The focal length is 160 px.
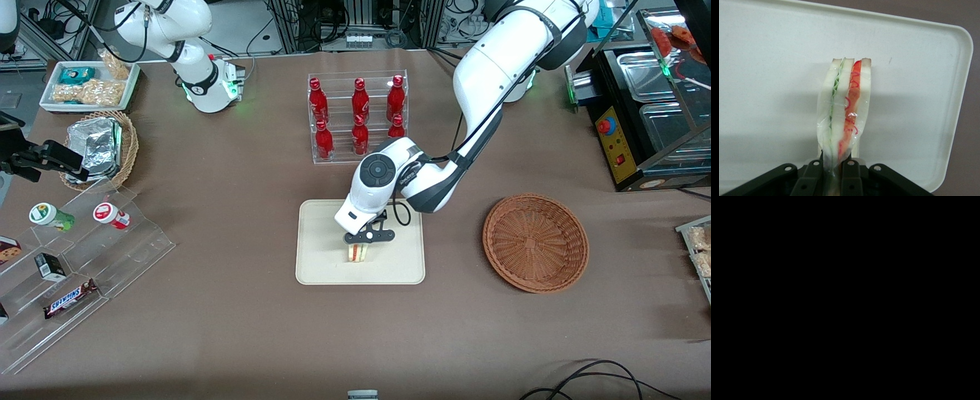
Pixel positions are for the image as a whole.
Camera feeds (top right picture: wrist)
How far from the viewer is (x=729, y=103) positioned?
0.208 meters

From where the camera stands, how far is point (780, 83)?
21.2 cm

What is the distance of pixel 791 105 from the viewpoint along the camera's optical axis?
219 mm

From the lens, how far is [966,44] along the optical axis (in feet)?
0.757

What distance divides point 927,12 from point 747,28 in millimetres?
237

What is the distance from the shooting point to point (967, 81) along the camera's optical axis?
0.244 metres

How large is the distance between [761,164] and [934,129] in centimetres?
26.7

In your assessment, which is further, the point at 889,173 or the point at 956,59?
the point at 956,59

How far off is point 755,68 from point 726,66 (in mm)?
34

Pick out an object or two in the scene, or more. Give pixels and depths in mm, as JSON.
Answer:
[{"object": "tray", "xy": [767, 61], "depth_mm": 205}, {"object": "sandwich", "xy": [846, 106], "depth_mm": 141}]

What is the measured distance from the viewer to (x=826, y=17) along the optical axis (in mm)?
204

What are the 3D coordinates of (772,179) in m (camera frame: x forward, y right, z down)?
(0.097, -0.048, 0.051)

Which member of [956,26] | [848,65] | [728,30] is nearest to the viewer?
[848,65]

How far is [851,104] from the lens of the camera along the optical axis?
142mm

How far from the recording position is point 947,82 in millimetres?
239

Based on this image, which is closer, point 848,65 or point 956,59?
point 848,65

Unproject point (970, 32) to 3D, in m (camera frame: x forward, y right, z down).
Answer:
(0.231, 0.176, -0.095)

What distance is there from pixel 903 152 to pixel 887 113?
0.073 meters
